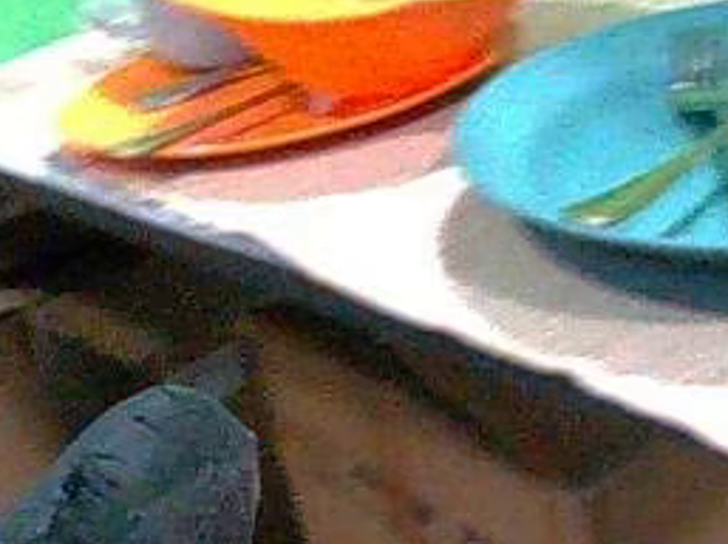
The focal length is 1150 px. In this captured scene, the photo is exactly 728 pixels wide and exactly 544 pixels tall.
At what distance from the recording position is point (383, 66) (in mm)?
489

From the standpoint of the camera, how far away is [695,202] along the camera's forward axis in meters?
0.367

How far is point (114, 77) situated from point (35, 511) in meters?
0.575

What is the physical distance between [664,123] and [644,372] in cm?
15.2

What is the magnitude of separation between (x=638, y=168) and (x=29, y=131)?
33.6 centimetres

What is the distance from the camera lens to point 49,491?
0.260ft

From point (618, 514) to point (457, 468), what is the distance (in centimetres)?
9.6

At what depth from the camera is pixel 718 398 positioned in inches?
11.19

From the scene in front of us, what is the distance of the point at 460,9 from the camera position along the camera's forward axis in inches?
18.23

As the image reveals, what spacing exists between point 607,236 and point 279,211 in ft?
0.529

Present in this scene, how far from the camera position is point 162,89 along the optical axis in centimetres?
60.5

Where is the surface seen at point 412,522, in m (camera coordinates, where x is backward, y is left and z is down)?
(-0.699, -0.030, 0.154)

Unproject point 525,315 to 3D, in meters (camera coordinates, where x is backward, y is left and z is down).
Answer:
(-0.337, -0.048, 0.013)

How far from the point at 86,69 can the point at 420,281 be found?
37.2cm

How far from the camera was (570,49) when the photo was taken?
0.460 meters

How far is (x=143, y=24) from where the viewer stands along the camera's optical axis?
2.069 ft

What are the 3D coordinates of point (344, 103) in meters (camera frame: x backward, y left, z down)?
(-0.517, 0.007, -0.073)

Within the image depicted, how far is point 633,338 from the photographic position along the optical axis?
31.4 centimetres
